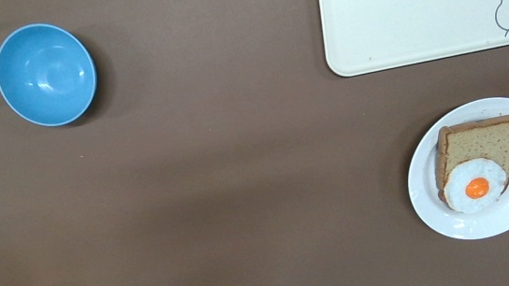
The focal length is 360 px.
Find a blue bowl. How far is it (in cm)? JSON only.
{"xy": [46, 77], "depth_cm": 52.4}
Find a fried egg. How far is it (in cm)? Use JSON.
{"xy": [476, 182], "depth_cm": 54.1}
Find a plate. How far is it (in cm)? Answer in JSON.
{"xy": [487, 222], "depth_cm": 57.7}
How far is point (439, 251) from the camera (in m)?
0.606
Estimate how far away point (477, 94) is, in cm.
53.9
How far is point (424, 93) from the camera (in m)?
0.539
